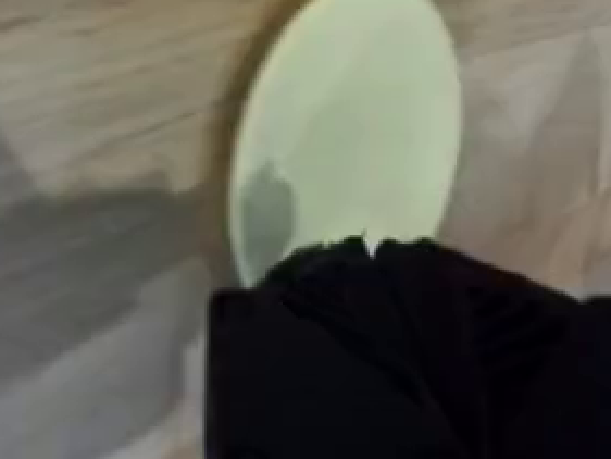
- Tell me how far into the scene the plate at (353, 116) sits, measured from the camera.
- 24.7 centimetres
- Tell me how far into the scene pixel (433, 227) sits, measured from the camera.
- 29.4 centimetres
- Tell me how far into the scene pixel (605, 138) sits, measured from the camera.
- 43.5 centimetres
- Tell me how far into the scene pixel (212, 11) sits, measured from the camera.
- 19.6 centimetres
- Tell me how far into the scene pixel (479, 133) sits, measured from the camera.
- 32.3 centimetres
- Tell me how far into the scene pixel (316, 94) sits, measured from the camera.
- 22.9 centimetres
